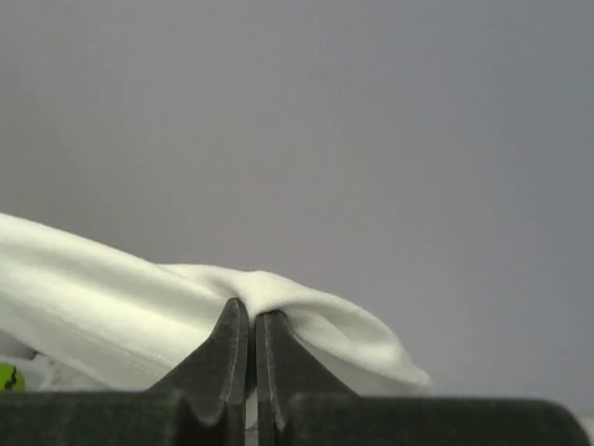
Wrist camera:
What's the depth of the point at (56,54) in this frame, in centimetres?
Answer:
57 centimetres
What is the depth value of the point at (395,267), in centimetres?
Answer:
57 centimetres
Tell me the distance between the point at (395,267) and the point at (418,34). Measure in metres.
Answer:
0.25 metres
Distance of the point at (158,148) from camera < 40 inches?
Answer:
yes
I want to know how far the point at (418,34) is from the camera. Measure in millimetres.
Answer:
437 millimetres
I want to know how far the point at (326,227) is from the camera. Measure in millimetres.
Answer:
573 millimetres
